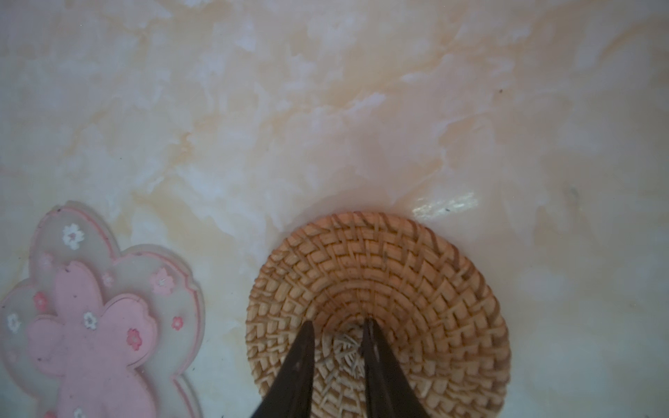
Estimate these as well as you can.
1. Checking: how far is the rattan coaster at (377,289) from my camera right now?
3.6 inches
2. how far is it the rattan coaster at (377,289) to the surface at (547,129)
3.2 inches
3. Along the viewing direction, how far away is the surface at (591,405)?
3.4 inches
